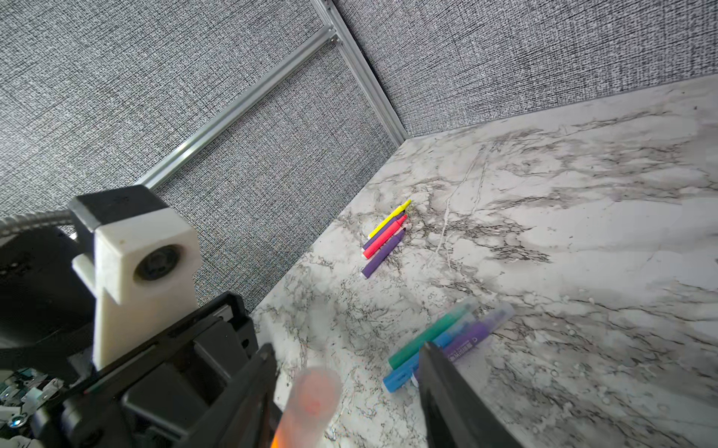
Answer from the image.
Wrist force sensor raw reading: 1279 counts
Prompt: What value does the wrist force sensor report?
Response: 1279 counts

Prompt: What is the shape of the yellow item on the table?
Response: Long and thin

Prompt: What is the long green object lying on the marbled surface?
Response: It is a green marker pen.

Prompt: Which sits closer to the camera, the point at column 522, row 389 or the cap located at column 312, row 396, in this frame? Tell me briefly.
Response: the cap located at column 312, row 396

Prompt: The point at column 131, row 298 is how far from the camera? In m, please. Answer in a sentence.
Response: The camera is 0.10 m from the point at column 131, row 298.

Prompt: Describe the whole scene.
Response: A marbled tabletop holds two groups of colourful markers, one near the gripper and one farther back. Black gripper fingers and a white-and-black device show at the lower left. Grey, fabric-textured panels with a metal frame stand behind the table.

Prompt: camera to the point at column 485, row 341 distance pls
In m, please. Answer in a sentence.
Response: That's 0.27 m.

